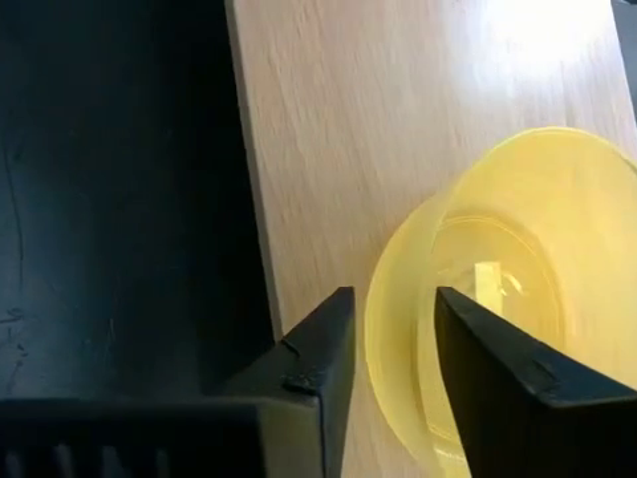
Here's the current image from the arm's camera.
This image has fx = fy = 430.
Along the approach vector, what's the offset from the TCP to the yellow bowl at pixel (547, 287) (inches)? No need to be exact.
About 2 in.
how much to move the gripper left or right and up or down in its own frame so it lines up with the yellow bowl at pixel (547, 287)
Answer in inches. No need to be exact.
Right by 2 in, down by 1 in.
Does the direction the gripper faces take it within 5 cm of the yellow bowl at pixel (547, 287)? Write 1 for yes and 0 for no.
0
